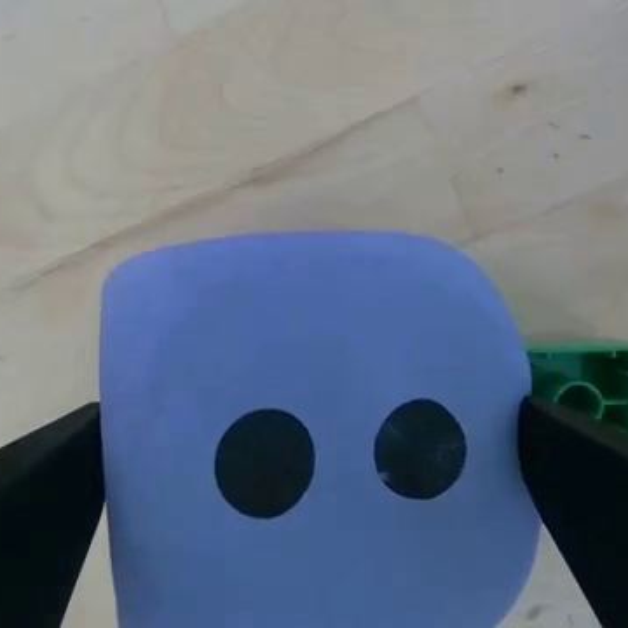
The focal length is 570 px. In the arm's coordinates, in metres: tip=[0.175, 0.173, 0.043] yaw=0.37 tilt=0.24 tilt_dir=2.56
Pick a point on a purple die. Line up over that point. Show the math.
Purple die: at (314, 428)
Where the gripper would land: (309, 418)
Error right in the image ≈ 0.002 m
Error up in the image ≈ 0.002 m
Image right, in the arm's axes = (cos(yaw), sin(yaw)) = (cos(0.37), sin(0.37)) = (0.932, 0.362)
Image up, in the arm's axes = (-sin(yaw), cos(yaw)) = (-0.362, 0.932)
Move = error right × image right + error up × image up = 0.002 × (0.932, 0.362) + 0.002 × (-0.362, 0.932) = (0.001, 0.003) m
Goal = tip + move = (0.175, 0.173) + (0.001, 0.003) = (0.176, 0.176) m
Length of the move = √(0.001² + 0.003²) = 0.003 m
Lined up before moving (within 0.02 m)? 0.003 < 0.02, so yes
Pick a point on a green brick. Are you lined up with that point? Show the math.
Green brick: at (588, 388)
Where the gripper would land: (309, 418)
Error right in the image ≈ 0.061 m
Error up in the image ≈ 0.001 m
Image right, in the arm's axes = (cos(yaw), sin(yaw)) = (cos(0.37), sin(0.37)) = (0.932, 0.362)
Image up, in the arm's axes = (-sin(yaw), cos(yaw)) = (-0.362, 0.932)
Move = error right × image right + error up × image up = 0.061 × (0.932, 0.362) + 0.001 × (-0.362, 0.932) = (0.056, 0.023) m
Goal = tip + move = (0.175, 0.173) + (0.056, 0.023) = (0.231, 0.196) m
Length of the move = √(0.056² + 0.023²) = 0.061 m
Lined up (within 0.02 m)? 0.061 ≥ 0.02, so no
